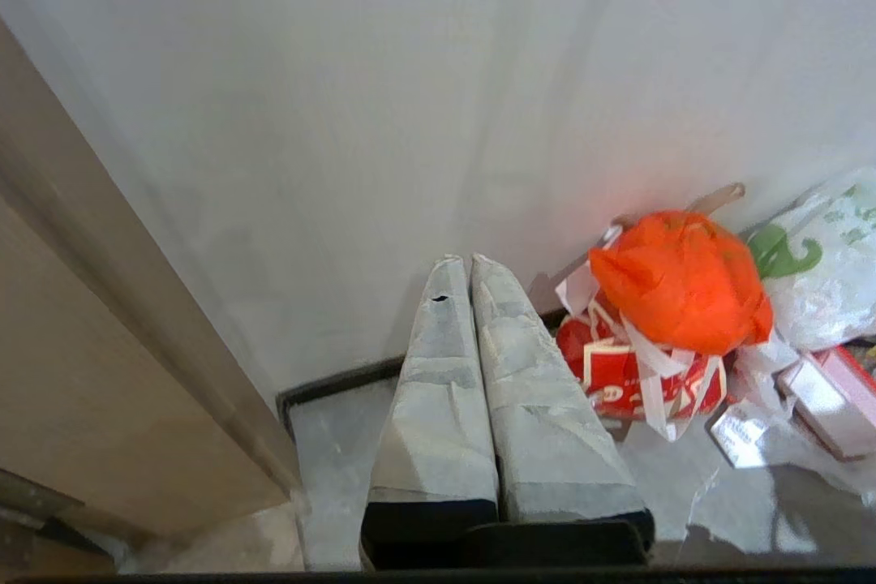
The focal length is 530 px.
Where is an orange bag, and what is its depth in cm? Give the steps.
Position in the image: (677, 276)
Edge pixels: (643, 217), (725, 352)
Size in pixels = √((725 − 643)² + (352 − 217)²) = 158 px
Real size ≈ 19.8 cm
Depth = focal length × real size ÷ size in pixels = 530 × 19.8 ÷ 158 = 66.4 cm
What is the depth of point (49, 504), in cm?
58.6
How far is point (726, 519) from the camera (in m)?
0.76
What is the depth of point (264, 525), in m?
0.77
